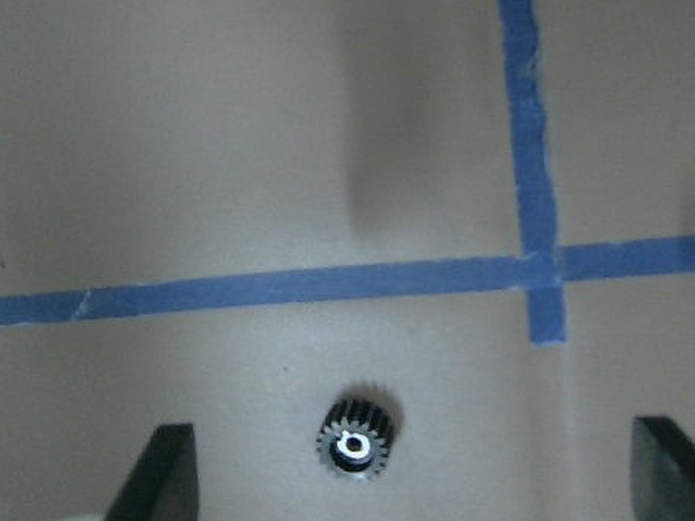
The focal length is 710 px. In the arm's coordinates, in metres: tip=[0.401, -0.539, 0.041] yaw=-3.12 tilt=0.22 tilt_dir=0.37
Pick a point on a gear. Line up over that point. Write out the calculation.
Gear: pixel (355, 440)
Spot straight below the gripper: (432, 357)
Offset right in the image ≈ -0.023 m
Offset up in the image ≈ -0.027 m
Image right, in the arm's axes = (cos(yaw), sin(yaw)) = (cos(-3.12), sin(-3.12)) = (-1.000, -0.022)
Image up, in the arm's axes = (-sin(yaw), cos(yaw)) = (0.022, -1.000)
Move = offset right × image right + offset up × image up = -0.023 × (-1.000, -0.022) + (-0.027) × (0.022, -1.000) = (0.022, 0.028) m
Target = tip + move = (0.401, -0.539) + (0.022, 0.028) = (0.423, -0.511) m
Length of the move = √(0.022² + 0.028²) = 0.036 m
Already lined up (within 0.02 m)? 0.036 ≥ 0.02, so no
